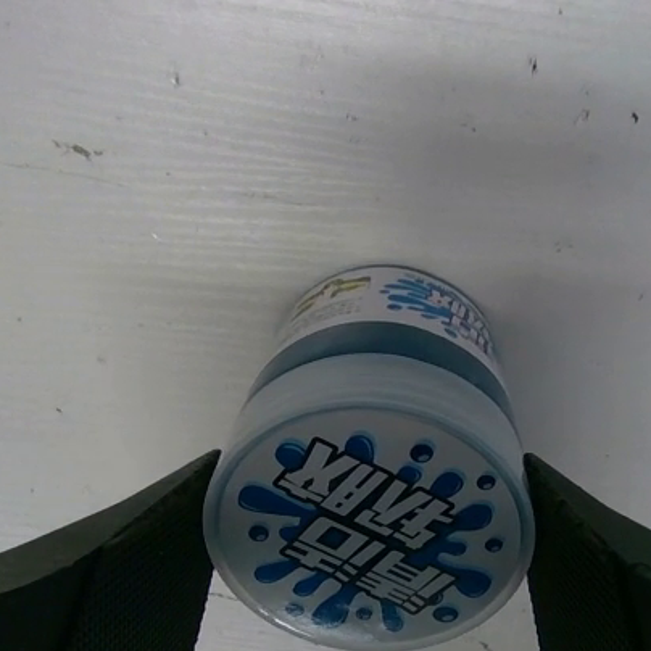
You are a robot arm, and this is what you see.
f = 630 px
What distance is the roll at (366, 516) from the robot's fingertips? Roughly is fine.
3 cm
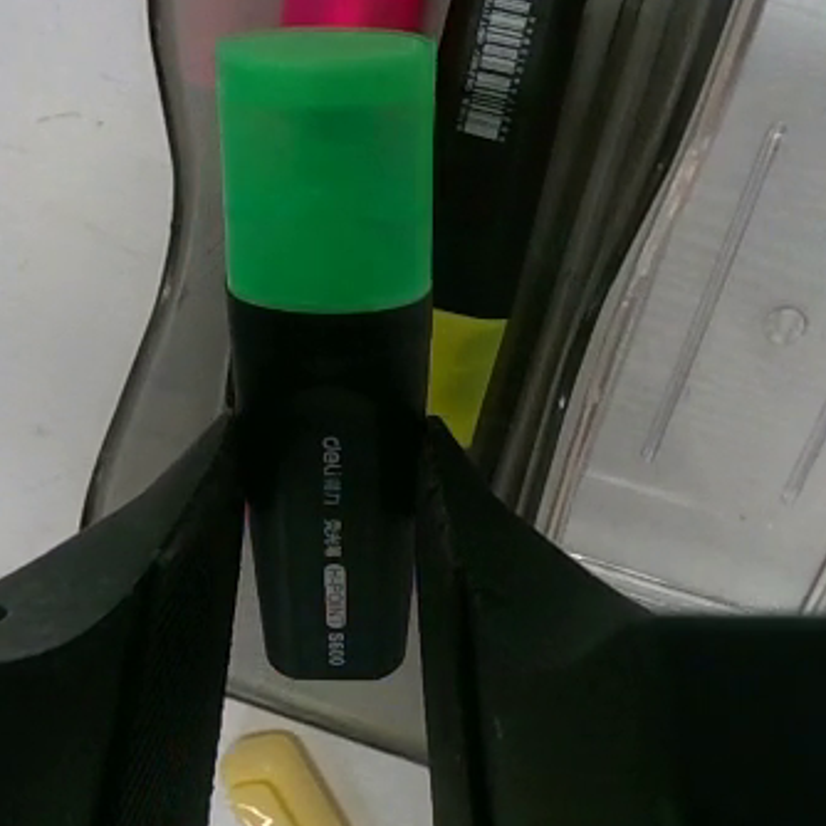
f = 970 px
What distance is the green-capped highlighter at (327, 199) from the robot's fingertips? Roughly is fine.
5 cm
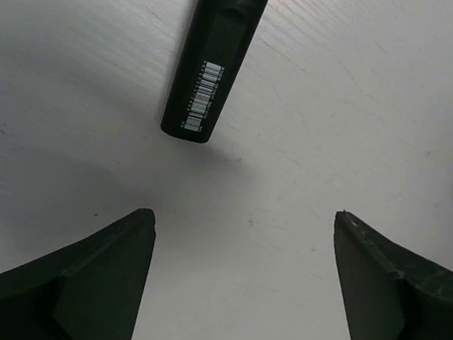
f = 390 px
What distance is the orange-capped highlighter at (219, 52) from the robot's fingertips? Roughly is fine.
7 cm
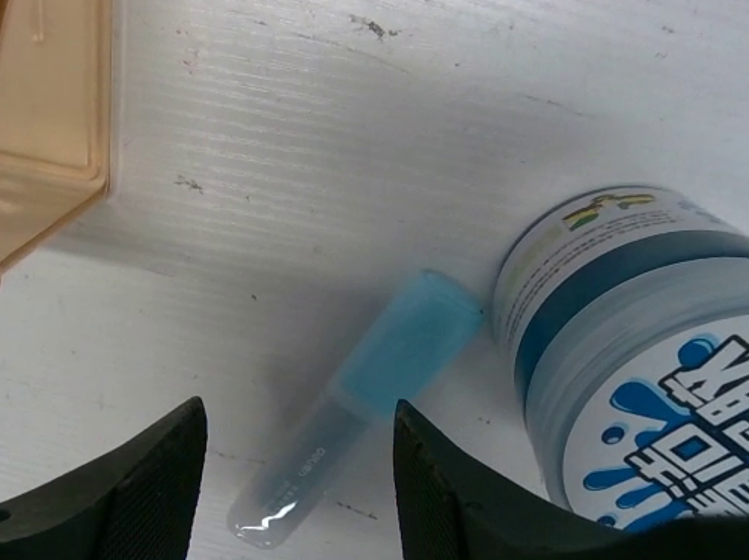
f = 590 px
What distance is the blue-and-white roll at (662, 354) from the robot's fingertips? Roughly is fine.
8 cm
